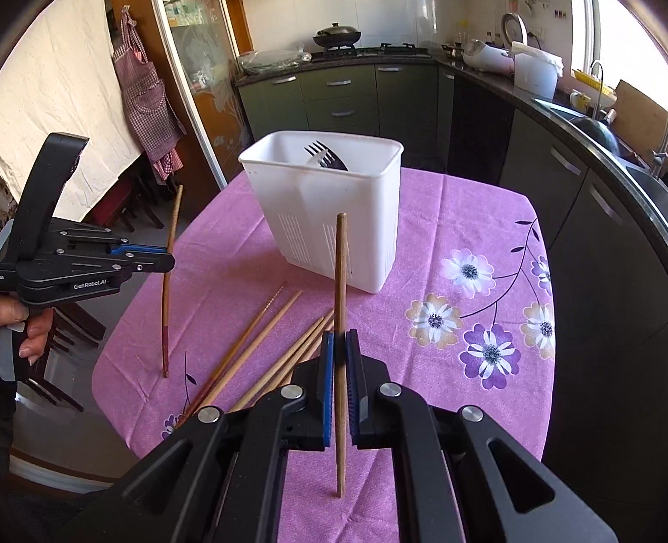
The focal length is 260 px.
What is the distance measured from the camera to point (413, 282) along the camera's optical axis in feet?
0.98

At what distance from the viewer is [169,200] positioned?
2.00 metres

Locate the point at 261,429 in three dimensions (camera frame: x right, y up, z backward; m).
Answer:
(-0.021, -0.044, -0.063)

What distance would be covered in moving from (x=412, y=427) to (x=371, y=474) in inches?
7.08

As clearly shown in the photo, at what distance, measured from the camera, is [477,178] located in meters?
1.10

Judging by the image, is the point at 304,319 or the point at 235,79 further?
the point at 235,79

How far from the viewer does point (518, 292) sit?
0.27 m

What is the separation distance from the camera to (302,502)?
0.551 feet

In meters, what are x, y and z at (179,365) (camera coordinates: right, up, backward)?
(-0.190, -0.115, -0.269)

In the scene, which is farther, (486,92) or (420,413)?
(486,92)

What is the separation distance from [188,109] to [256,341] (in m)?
1.22

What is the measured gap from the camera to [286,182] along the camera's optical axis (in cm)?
21.3

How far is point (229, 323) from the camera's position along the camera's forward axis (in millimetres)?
298

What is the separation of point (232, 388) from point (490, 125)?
1.20 m

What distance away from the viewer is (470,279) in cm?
28.8

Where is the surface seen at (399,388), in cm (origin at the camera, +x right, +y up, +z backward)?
(2.2, -3.9, -8.0)

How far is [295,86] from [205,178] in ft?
2.62

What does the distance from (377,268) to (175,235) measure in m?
1.82

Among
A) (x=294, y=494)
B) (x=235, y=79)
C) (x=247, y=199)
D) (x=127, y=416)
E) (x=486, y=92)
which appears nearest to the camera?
(x=294, y=494)

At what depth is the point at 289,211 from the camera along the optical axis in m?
0.25

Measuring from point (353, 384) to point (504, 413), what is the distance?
0.698ft

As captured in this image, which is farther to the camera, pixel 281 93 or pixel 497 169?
pixel 281 93

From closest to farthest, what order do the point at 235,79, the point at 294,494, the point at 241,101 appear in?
the point at 294,494
the point at 235,79
the point at 241,101
